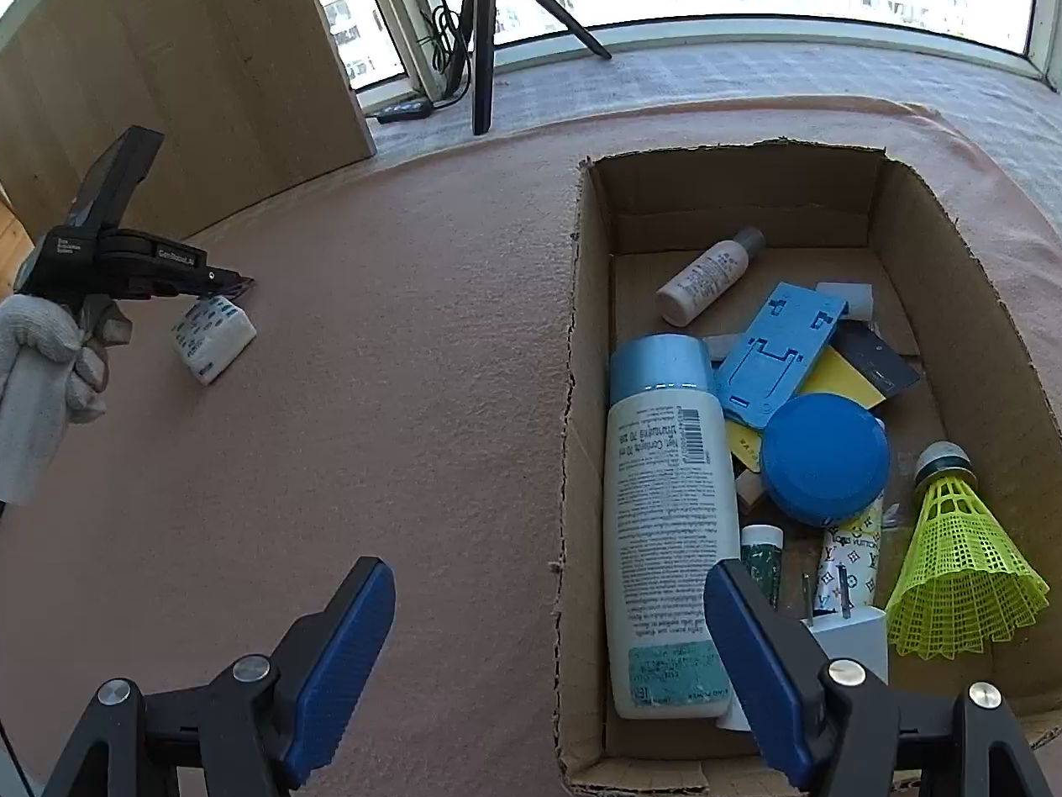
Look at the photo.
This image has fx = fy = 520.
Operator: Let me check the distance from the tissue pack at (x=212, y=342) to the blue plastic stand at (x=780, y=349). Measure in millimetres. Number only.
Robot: 346
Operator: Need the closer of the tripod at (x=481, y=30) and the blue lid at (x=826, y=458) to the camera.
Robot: blue lid
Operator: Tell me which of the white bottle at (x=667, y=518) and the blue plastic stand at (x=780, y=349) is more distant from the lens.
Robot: blue plastic stand
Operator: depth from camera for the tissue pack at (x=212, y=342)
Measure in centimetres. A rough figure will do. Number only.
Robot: 30
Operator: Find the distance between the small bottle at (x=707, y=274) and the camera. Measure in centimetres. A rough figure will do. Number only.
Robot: 22
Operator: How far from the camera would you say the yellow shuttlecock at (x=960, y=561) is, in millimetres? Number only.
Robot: 113
